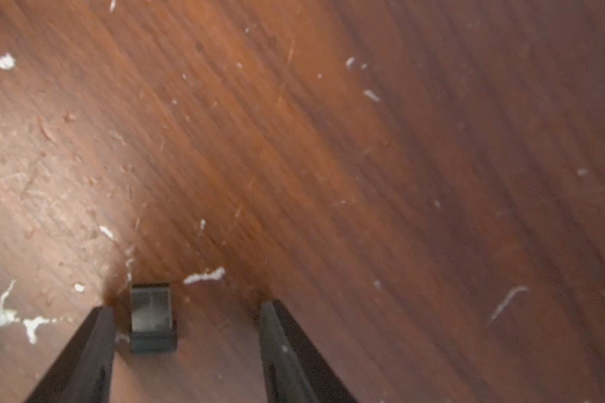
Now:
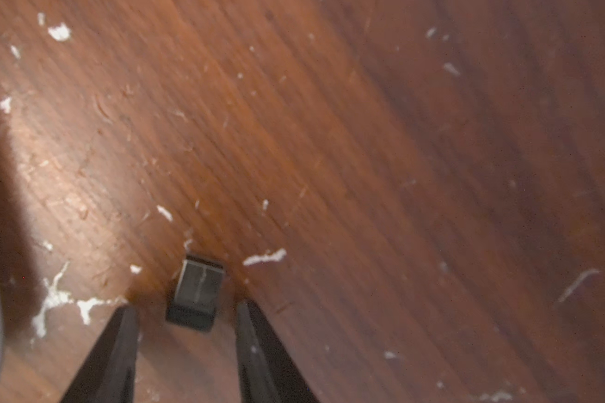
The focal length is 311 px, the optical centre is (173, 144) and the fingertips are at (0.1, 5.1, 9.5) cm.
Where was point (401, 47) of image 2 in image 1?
[323, 75]
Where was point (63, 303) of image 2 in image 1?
[9, 322]
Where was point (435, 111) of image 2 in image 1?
[359, 135]
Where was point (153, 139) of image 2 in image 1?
[94, 161]
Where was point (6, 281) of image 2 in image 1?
out of view
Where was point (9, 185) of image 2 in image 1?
out of view
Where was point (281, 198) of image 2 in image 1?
[218, 217]
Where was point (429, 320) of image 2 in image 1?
[367, 337]
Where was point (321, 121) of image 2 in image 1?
[252, 144]
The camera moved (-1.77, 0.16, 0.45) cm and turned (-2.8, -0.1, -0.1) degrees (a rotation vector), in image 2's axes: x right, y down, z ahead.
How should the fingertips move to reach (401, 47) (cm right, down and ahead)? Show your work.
Match in image 1: (323, 75)
Lens distortion: small
Corrected for the turn = (323, 75) rotated by (2.8, 0.1, 0.1) degrees = (326, 59)
Parallax in x = 326 − 401 = -75 px
Pixels from centre = 326 − 173 = 153 px
Depth = (focal length × move right − pixels from centre × move ahead) / parallax = (311 × (-1.77) − 153 × 0.45) / (-75) = (-550.47 − 68.85) / (-75) = -619.32 / (-75) = 8.3 cm
Right of the camera ≈ 6.0 cm
Down from the camera ≈ -2.4 cm
Offset = (right, down, depth) − fingertips = (6.0, -2.4, 8.3) − (0.1, 5.1, 9.5) = (5.9, -7.5, -1.2) cm
Is that point where the fingertips would close? no
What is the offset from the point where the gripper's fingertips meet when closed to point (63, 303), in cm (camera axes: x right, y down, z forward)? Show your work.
Match in image 1: (9, 322)
Lens distortion: small
Corrected for the turn = (9, 322) rotated by (2.8, 0.1, 0.1) degrees = (14, 302)
Parallax in x = 14 − 63 = -49 px
Pixels from centre = 14 − 173 = -159 px
Depth = (focal length × move right − pixels from centre × move ahead) / parallax = (311 × (-1.77) − (-159) × 0.45) / (-49) = (-550.47 − (-71.55)) / (-49) = -478.92 / (-49) = 9.8 cm
Right of the camera ≈ -3.5 cm
Down from the camera ≈ 4.7 cm
Offset = (right, down, depth) − fingertips = (-3.5, 4.7, 9.8) − (0.1, 5.1, 9.5) = (-3.6, -0.4, 0.3) cm
Is that point where the fingertips would close? maybe
